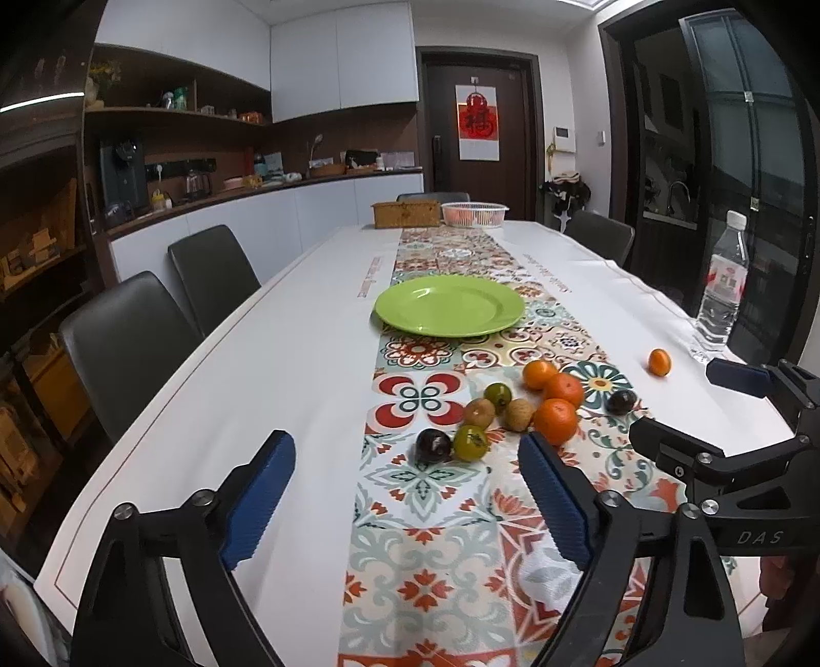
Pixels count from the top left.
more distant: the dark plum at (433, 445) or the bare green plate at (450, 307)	the bare green plate
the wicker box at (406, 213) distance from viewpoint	43 inches
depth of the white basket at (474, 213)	41 inches
